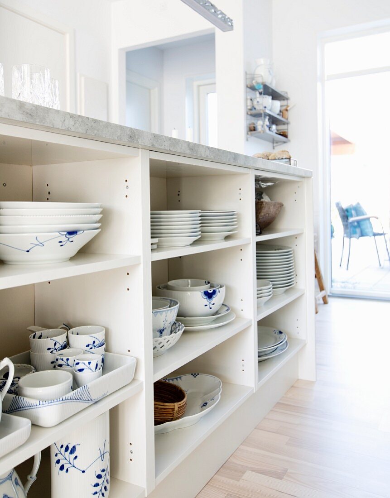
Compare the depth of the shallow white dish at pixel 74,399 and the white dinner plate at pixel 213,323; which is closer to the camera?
The shallow white dish
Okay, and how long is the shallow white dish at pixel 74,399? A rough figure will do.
1 foot
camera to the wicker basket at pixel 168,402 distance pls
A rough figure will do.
8 feet
